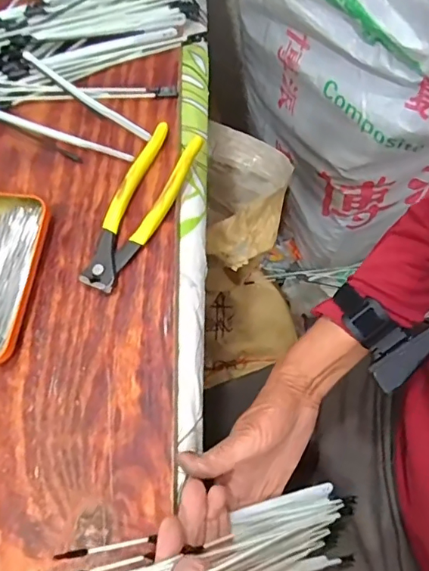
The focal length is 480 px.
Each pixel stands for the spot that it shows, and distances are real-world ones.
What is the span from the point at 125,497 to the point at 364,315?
0.23 meters

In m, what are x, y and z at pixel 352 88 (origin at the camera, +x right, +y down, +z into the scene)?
(0.182, -0.253, 0.611)

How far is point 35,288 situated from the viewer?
1.456ft

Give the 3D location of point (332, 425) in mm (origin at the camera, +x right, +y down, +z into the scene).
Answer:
(144, 168, 557)

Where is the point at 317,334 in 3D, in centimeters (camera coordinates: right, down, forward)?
(9.3, 4.4, 41.4)

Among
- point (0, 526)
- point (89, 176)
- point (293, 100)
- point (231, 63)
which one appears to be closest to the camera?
point (0, 526)

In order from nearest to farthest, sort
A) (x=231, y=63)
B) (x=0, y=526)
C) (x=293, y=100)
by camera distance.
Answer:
(x=0, y=526) < (x=293, y=100) < (x=231, y=63)

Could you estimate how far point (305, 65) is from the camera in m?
0.64

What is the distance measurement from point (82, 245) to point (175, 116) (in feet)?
0.51

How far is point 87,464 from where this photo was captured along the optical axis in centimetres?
38.8

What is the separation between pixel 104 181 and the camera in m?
0.47

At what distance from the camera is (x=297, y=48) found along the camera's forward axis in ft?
2.12

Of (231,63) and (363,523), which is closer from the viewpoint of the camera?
(363,523)

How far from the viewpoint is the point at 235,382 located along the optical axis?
68.5cm

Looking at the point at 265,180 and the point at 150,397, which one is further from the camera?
the point at 265,180

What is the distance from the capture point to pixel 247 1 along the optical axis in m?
0.66

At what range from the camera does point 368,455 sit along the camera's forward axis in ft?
1.68

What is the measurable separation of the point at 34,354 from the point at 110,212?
133 mm

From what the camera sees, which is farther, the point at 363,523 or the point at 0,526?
the point at 363,523

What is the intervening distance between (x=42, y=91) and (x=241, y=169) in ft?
1.03

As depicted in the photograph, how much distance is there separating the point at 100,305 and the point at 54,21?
28.2cm

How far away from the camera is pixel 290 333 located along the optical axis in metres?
0.92

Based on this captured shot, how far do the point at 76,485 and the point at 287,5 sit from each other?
570 millimetres
